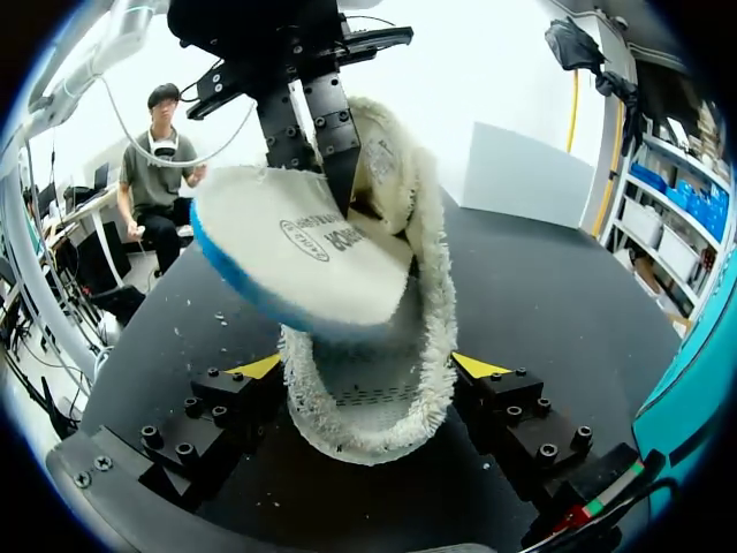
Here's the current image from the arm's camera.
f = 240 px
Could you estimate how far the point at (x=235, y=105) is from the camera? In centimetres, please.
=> 110.1 centimetres.
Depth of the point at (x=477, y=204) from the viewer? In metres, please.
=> 0.354 metres.
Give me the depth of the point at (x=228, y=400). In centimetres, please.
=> 6.1 centimetres.
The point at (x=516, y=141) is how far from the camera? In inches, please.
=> 11.2 inches.
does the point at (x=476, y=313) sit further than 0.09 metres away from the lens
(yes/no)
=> Yes.
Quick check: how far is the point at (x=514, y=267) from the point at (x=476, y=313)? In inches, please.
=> 3.8 inches.
